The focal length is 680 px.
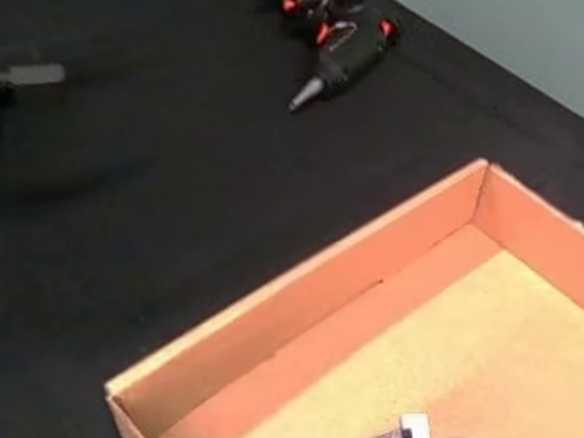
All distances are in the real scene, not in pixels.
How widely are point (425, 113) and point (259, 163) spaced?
11.3 centimetres

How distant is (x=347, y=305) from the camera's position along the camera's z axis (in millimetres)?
308

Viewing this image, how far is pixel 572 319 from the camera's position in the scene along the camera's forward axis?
30.6cm

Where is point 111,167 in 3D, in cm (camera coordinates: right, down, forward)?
(-9.3, -2.7, 37.1)

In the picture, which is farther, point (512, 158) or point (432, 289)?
point (512, 158)

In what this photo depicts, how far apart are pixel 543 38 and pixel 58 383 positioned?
653 mm

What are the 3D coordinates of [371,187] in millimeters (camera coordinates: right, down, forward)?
(44, -17, 368)

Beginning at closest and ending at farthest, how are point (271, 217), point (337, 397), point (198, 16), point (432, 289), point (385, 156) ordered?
point (337, 397) → point (432, 289) → point (271, 217) → point (385, 156) → point (198, 16)

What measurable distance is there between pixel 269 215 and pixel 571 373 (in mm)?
163

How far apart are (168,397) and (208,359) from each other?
1.9 centimetres

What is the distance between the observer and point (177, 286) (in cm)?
31.6

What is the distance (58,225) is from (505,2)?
612mm

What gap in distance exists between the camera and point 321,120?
40.7cm

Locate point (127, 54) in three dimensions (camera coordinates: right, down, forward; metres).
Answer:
(-0.103, -0.104, 0.446)

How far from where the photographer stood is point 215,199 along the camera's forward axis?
1.172 ft

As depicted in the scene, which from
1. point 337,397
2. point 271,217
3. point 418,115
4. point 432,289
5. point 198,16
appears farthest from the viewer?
point 198,16

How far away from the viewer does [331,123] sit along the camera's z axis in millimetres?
405

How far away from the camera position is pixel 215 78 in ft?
1.42

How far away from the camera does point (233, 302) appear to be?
0.31 metres

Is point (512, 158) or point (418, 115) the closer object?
point (512, 158)

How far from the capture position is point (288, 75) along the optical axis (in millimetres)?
439

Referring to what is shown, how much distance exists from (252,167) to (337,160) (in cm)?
4.7

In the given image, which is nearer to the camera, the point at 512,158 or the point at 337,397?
the point at 337,397
